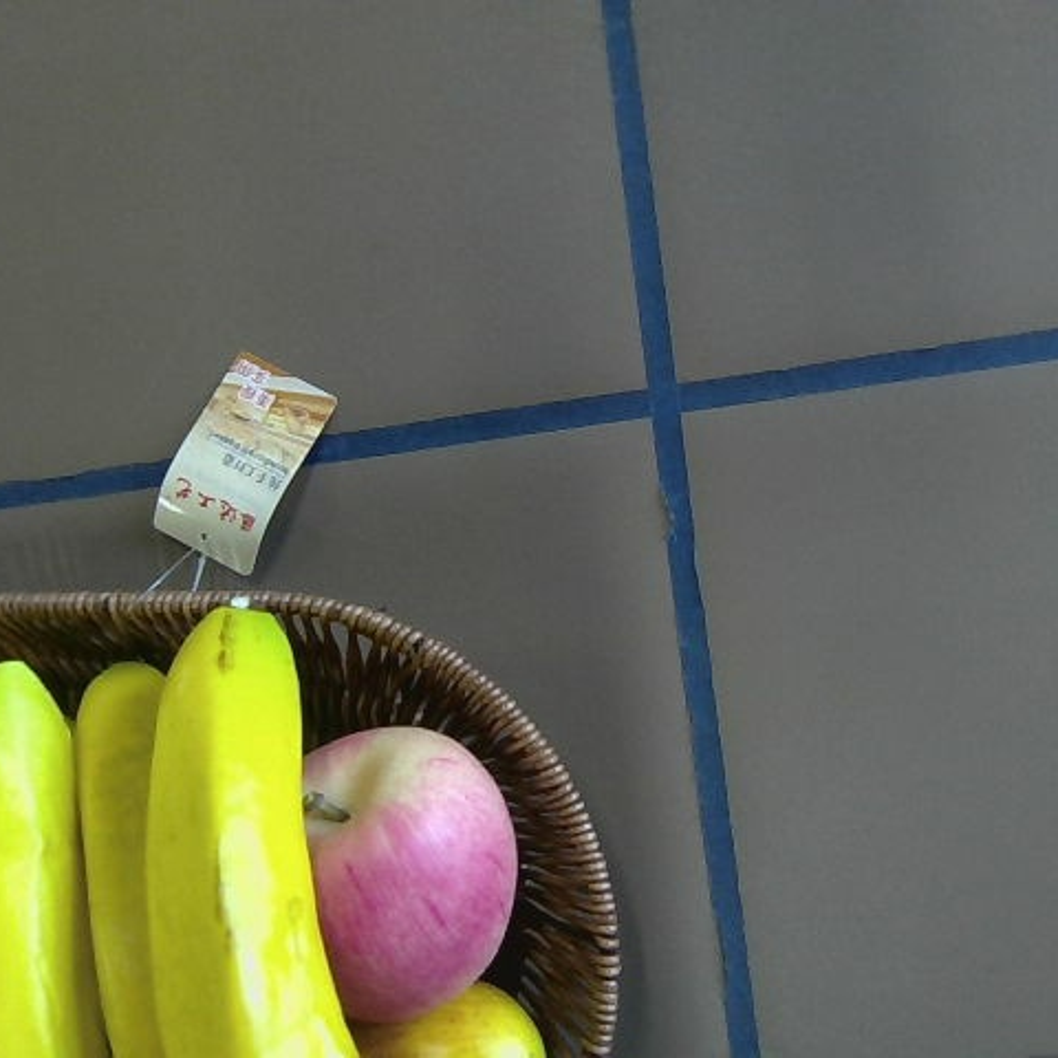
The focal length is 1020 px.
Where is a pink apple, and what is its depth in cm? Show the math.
Pixel: (408, 871)
Edges: (397, 728), (434, 1006)
Span in pixels = sqrt((434 - 397)**2 + (1006 - 728)**2) = 280 px
Physical span ~ 7.9 cm
Depth = focal length * physical span / span in pixels = 1020 * 7.9 / 280 = 28.8 cm
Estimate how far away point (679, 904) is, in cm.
35.4
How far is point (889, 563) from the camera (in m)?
0.345
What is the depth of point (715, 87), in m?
0.349
